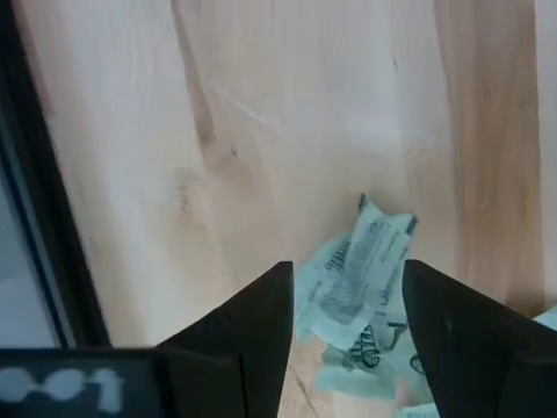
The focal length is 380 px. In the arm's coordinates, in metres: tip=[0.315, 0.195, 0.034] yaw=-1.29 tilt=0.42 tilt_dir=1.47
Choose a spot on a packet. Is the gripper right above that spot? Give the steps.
Packet: at (355, 273)
Where the gripper would land: (374, 253)
Gap right in the image ≈ -0.006 m
Gap up in the image ≈ -0.007 m
Image right, in the arm's axes = (cos(yaw), sin(yaw)) = (cos(-1.29), sin(-1.29)) = (0.277, -0.961)
Image up, in the arm's axes = (-sin(yaw), cos(yaw)) = (0.961, 0.277)
Move = gap right · image right + gap up · image up = -0.006 · (0.277, -0.961) + (-0.007) · (0.961, 0.277) = (-0.008, 0.004) m
New position = tip + move = (0.315, 0.195) + (-0.008, 0.004) = (0.307, 0.199) m
Distance to move = √((-0.008)² + 0.004²) = 0.009 m
Lined up (within 0.02 m)? 0.009 < 0.02, so yes
